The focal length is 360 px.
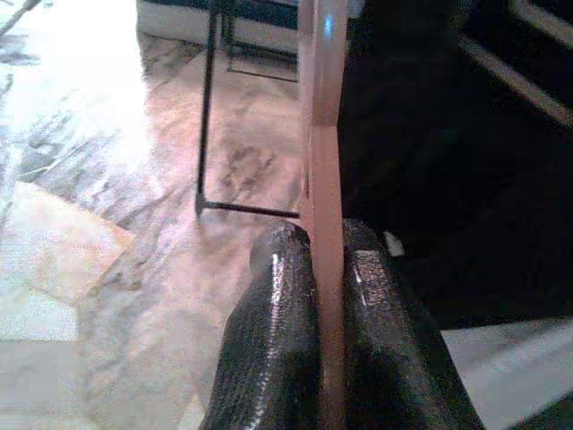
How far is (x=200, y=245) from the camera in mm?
882

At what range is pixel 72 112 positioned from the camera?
1.05 metres

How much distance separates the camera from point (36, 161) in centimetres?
92.5

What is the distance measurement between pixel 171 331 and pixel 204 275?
14.3 cm

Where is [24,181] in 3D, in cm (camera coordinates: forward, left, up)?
(88.3, 64.0, 7.0)

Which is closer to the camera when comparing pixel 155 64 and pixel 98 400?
pixel 98 400

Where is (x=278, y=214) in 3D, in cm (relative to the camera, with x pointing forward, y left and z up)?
(95.7, 2.2, -1.1)

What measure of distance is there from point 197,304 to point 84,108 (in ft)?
2.30

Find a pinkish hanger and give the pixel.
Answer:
[322,134]

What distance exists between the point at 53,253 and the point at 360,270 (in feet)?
2.97

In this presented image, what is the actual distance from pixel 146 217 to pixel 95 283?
7.68 inches

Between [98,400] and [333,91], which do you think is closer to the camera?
[333,91]

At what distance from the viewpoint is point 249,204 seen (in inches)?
38.91

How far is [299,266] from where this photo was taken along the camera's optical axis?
0.07m

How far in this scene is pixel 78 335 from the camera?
71.0 cm

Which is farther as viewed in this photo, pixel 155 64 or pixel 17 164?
pixel 155 64

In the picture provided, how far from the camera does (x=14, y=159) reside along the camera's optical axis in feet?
3.00

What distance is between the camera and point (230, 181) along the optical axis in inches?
40.26
